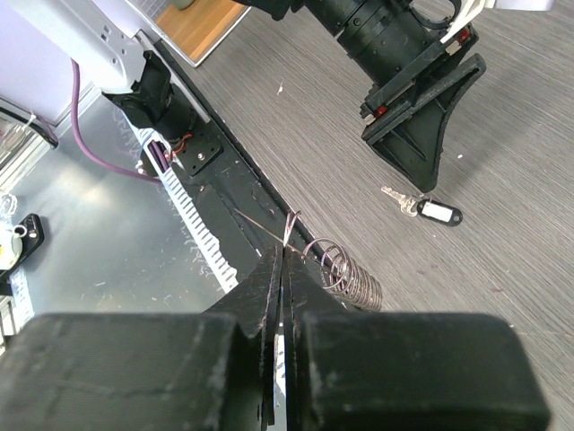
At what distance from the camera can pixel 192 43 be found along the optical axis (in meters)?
0.64

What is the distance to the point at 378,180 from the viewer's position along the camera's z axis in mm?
427

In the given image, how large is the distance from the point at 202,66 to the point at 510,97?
48.5 cm

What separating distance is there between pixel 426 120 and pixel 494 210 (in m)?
0.15

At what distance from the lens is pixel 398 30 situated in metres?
0.27

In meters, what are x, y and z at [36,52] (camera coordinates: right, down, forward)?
(-0.474, -0.306, 0.654)

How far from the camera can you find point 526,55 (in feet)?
1.30

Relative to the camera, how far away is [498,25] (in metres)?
0.42

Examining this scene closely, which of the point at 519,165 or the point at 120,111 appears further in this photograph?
the point at 120,111

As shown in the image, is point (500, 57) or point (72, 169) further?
point (72, 169)

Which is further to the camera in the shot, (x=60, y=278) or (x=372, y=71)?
(x=60, y=278)

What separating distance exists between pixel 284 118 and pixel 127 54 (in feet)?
0.71

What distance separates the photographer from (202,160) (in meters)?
0.55

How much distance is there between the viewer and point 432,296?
1.203 ft

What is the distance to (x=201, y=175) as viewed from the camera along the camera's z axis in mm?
544

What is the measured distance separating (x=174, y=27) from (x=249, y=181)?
393 millimetres

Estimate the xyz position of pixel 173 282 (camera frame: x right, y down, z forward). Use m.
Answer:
(-0.166, 0.097, 0.507)
